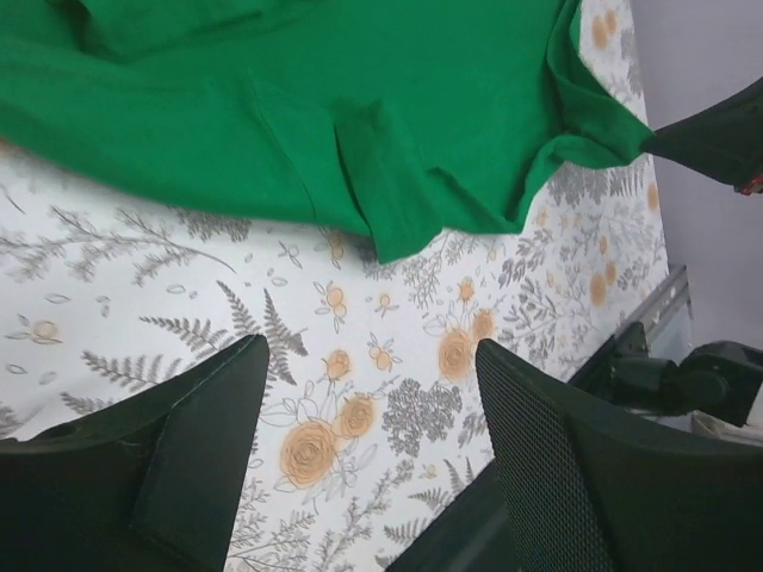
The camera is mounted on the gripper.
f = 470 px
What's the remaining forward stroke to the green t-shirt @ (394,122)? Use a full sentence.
The gripper's remaining advance to be level with the green t-shirt @ (394,122) is 17.4 centimetres.

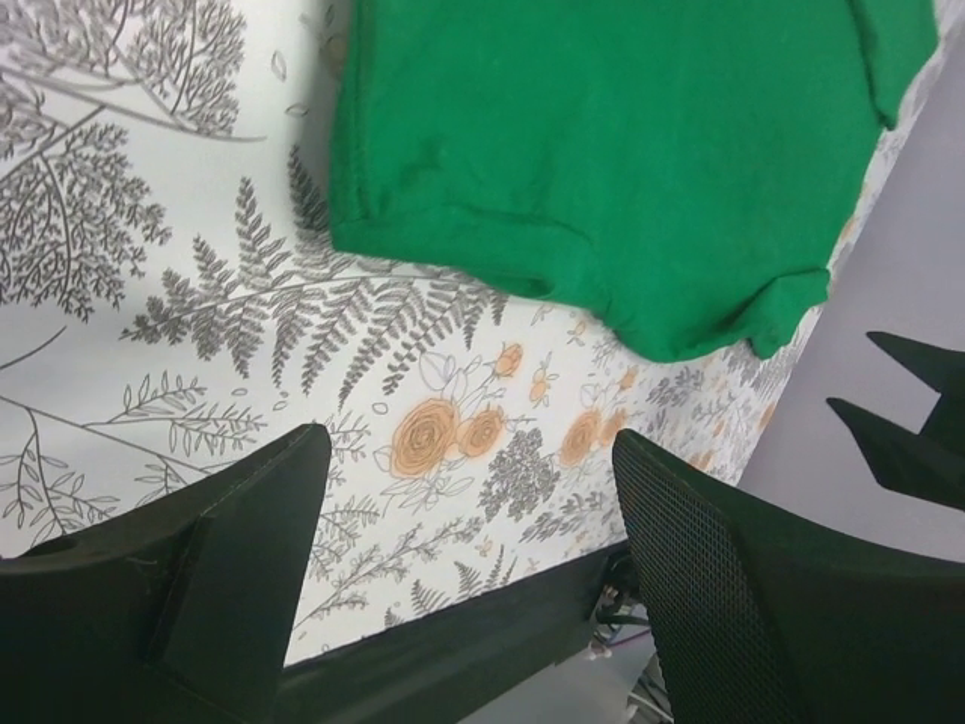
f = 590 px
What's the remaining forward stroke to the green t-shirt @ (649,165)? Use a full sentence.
The gripper's remaining advance to be level with the green t-shirt @ (649,165) is 17.9 centimetres.

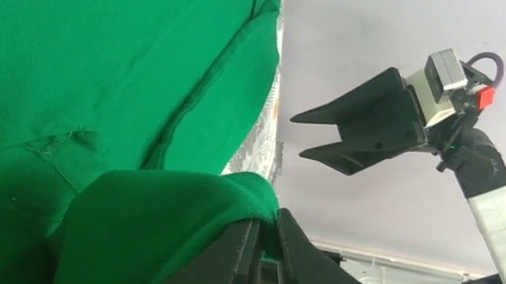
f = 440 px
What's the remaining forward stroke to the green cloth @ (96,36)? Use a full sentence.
The gripper's remaining advance to be level with the green cloth @ (96,36) is 7.1 centimetres.

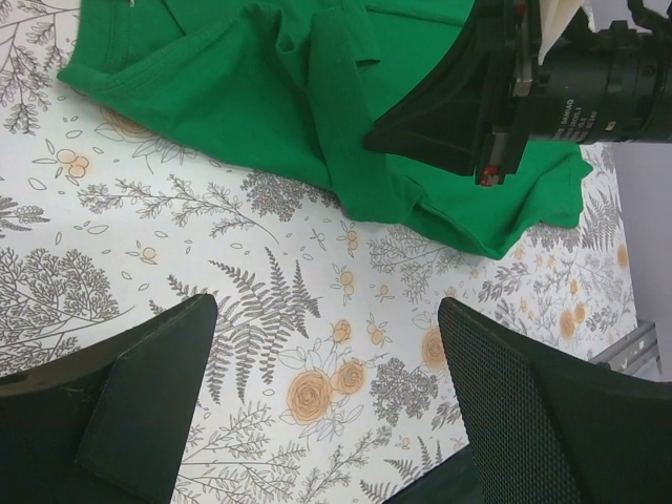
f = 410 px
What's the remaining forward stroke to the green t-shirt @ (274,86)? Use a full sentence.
The gripper's remaining advance to be level with the green t-shirt @ (274,86) is 21.2 centimetres.

